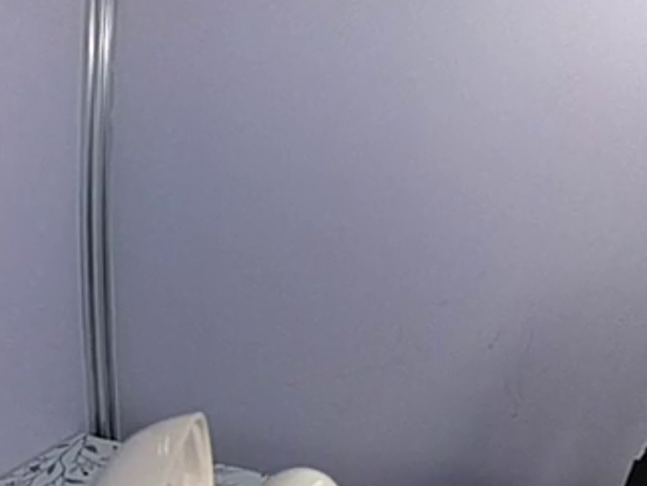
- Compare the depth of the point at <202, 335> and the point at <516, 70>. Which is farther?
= point at <202, 335>
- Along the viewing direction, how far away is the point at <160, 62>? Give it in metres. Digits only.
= 0.869
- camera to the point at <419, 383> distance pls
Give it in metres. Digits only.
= 0.802
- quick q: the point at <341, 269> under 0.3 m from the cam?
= no
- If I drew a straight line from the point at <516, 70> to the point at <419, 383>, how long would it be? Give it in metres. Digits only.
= 0.385
